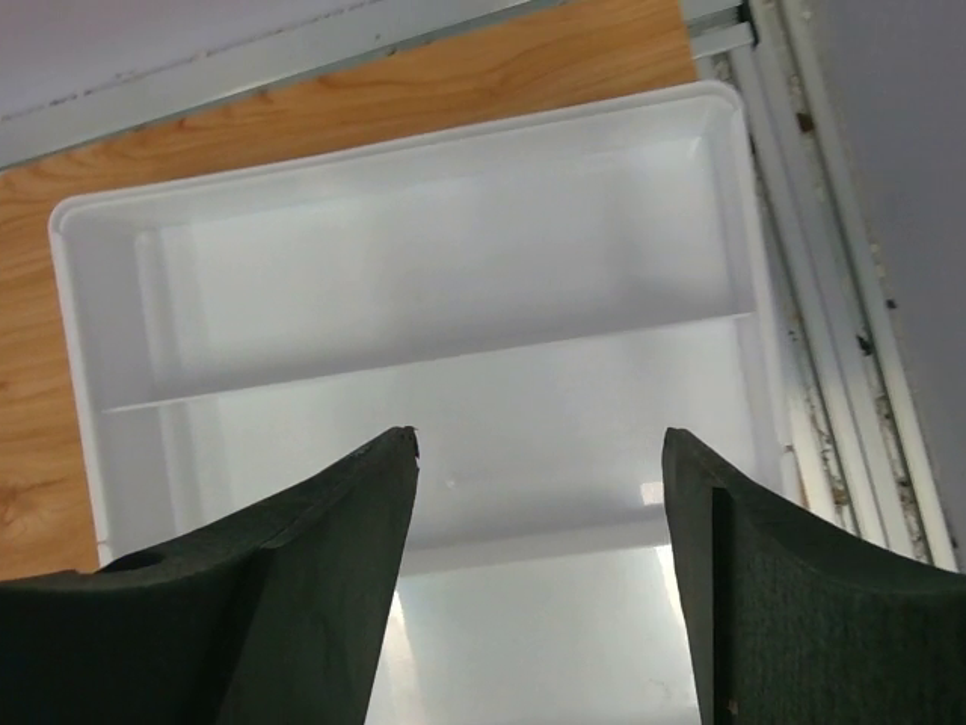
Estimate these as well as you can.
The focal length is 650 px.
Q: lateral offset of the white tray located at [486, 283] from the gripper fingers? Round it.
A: My estimate is 3 centimeters left.
